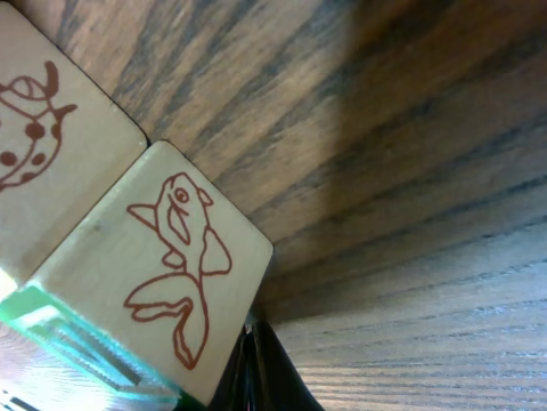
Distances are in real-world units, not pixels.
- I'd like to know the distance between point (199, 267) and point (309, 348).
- Around 5.1 centimeters.
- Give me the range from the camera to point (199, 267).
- Around 5.9 centimeters.
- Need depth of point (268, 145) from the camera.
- Around 5.5 centimeters.
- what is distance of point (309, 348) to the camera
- Around 9.7 centimeters.
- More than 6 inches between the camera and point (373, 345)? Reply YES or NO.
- NO.
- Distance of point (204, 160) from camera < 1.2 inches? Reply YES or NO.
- NO.
